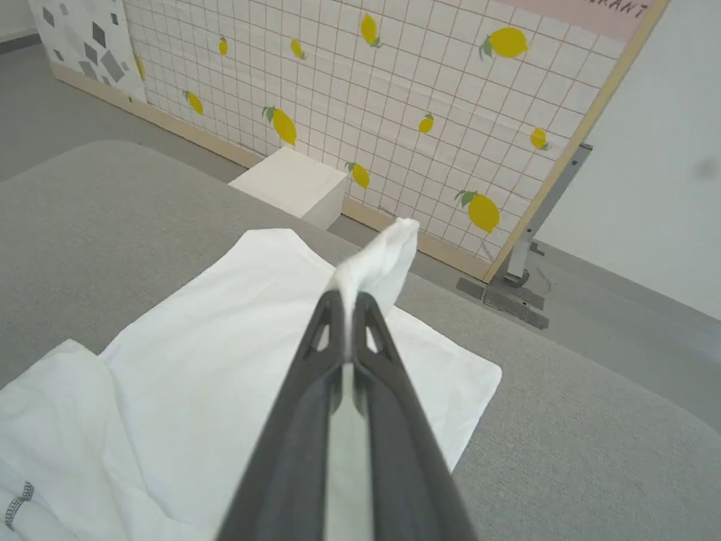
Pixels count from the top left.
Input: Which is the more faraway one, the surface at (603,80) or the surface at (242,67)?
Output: The surface at (242,67)
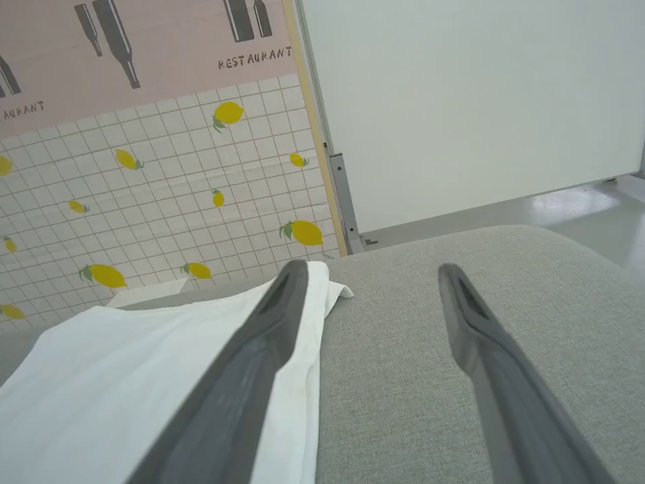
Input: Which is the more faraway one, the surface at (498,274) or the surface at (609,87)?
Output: The surface at (609,87)
